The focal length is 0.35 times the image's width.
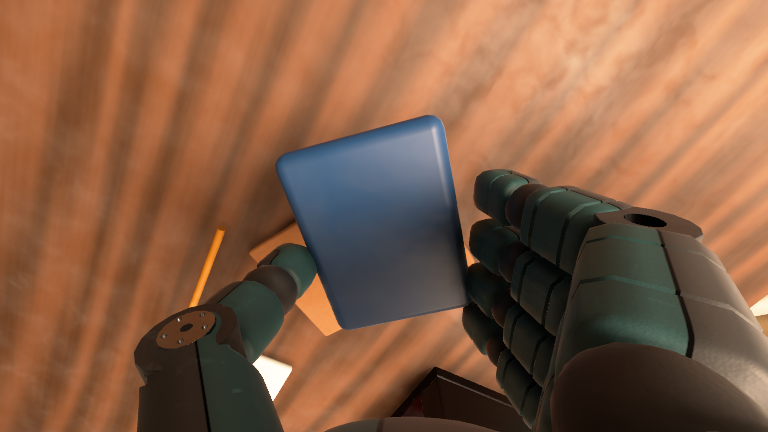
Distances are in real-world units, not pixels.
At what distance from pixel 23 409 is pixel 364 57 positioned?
672 mm

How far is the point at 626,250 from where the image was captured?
6.7cm

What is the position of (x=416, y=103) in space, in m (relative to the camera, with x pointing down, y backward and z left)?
(-0.098, -0.251, -0.028)

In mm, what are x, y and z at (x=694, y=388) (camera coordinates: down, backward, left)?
(23, -38, -41)

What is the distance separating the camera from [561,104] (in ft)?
0.823

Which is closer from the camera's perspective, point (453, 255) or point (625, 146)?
point (453, 255)

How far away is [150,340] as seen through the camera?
101 mm

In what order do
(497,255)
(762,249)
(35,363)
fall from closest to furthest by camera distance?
(497,255) → (762,249) → (35,363)

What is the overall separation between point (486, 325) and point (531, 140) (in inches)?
7.12

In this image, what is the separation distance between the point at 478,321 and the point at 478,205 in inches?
2.79

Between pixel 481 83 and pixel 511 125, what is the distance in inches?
1.83

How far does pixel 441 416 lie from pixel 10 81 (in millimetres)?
515

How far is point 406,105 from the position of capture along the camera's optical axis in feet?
0.825

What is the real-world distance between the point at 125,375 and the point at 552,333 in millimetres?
523

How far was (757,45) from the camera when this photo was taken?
0.233 m

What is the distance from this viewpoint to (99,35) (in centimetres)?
23.1

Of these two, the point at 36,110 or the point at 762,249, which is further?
the point at 762,249

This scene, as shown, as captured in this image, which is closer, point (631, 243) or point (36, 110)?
point (631, 243)

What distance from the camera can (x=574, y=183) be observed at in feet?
0.914

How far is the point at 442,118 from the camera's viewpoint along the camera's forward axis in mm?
256

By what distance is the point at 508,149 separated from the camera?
0.873ft

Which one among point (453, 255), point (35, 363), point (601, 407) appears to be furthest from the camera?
point (35, 363)

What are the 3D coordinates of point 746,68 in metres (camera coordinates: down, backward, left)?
(-0.123, -0.239, -0.302)
